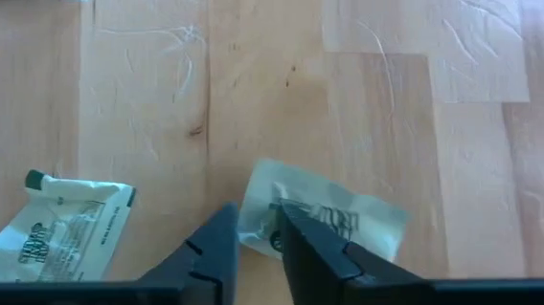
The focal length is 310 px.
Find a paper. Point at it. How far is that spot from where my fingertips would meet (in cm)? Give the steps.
Where the fingertips would meet: at (266, 220), depth ≈ 10.9 cm
Paper: at (53, 246), depth ≈ 9.6 cm
Forward = object depth − fingertip depth = 9.6 − 10.9 = -1.3 cm
Right of the fingertips ≈ -6.7 cm
Down from the fingertips ≈ 0.6 cm
Straight-line distance = √(forward² + right² + down²) = √((-1.3)² + (-6.7)² + 0.6²) = 6.9 cm
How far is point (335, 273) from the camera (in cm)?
6.4
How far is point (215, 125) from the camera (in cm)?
10.9
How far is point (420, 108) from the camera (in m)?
0.120
